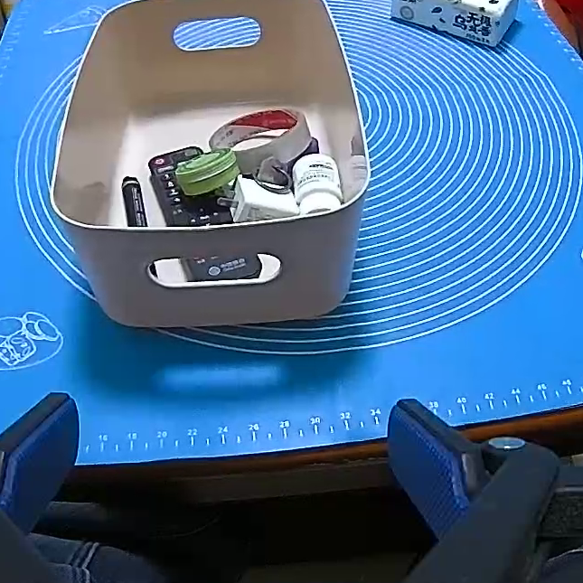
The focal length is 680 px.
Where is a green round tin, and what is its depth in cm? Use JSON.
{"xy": [206, 174], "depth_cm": 50.4}
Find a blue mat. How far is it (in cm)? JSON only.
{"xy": [507, 290], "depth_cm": 47.4}
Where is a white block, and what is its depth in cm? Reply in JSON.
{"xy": [260, 202], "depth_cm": 50.2}
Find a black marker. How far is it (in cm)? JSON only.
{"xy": [134, 202], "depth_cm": 54.3}
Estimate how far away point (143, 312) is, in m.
0.451
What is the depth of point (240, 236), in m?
0.382
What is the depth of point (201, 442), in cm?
41.3
